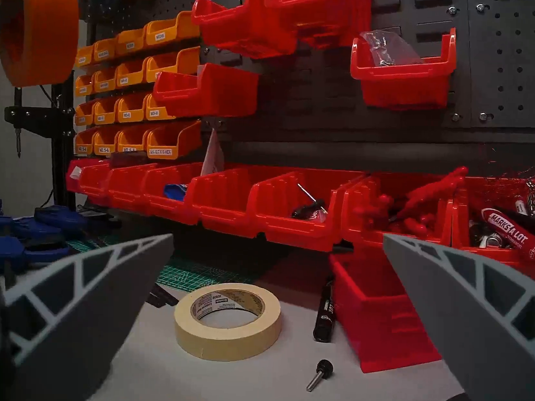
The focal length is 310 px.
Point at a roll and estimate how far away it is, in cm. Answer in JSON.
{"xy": [213, 344], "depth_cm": 27.7}
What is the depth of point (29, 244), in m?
0.47
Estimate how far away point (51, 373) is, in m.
0.05
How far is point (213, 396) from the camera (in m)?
0.23
